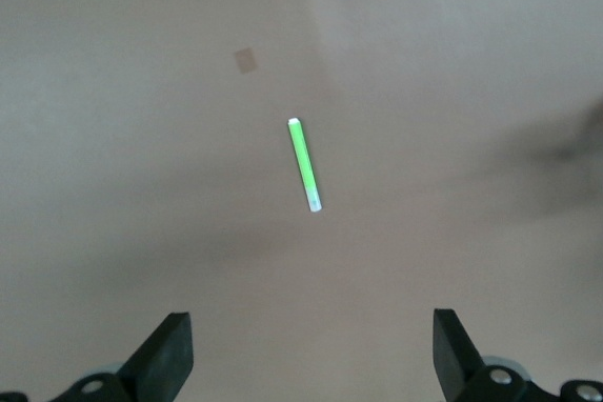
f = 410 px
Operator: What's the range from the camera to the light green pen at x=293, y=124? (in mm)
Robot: 551 mm
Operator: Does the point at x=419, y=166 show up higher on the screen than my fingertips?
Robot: Yes
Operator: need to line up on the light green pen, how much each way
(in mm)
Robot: Left: 54 mm, then up: 80 mm
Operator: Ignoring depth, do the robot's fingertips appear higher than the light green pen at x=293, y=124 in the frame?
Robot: No
